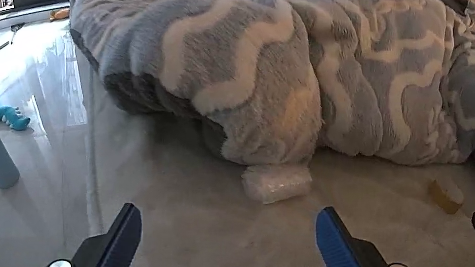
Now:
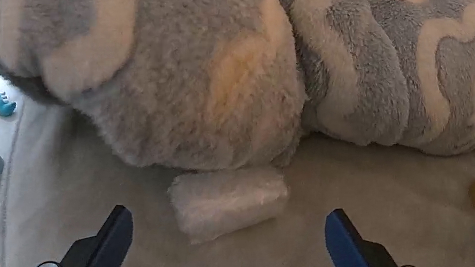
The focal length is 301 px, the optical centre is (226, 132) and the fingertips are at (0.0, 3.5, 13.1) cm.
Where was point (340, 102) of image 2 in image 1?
[341, 126]
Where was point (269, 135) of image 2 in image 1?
[303, 143]
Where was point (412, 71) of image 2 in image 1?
[385, 108]
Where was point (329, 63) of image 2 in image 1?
[336, 102]
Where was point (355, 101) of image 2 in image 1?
[350, 125]
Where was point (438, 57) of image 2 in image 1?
[403, 98]
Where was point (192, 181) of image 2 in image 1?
[260, 168]
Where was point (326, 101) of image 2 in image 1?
[332, 125]
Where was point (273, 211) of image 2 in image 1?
[305, 189]
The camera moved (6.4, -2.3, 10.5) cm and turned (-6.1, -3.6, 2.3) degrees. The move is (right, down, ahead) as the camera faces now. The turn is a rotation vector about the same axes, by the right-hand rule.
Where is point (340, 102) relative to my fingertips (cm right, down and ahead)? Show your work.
Same point in image 1: (341, 126)
Lens distortion: too large to triangulate
Estimated depth ≈ 16.6 cm
Right of the camera ≈ 6.7 cm
Down from the camera ≈ -1.8 cm
From the fingertips = (right, down, depth) - fingertips = (6.7, -1.8, 16.6) - (0.0, 3.5, 13.1) = (6.7, -5.3, 3.5) cm
Between the fingers? no
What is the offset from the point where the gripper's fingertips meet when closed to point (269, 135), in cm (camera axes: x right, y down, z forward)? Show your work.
Same point in image 1: (303, 143)
Lens distortion: too large to triangulate
Estimated depth ≈ 15.1 cm
Right of the camera = (x - centre x) * depth / focal length = (269 - 226) * 15.1 / 301 = 2.2 cm
Down from the camera = (y - centre y) * depth / focal length = (135 - 132) * 15.1 / 301 = 0.2 cm
From the fingertips = (right, down, depth) - fingertips = (2.2, 0.2, 15.1) - (0.0, 3.5, 13.1) = (2.2, -3.3, 2.0) cm
Between the fingers? no
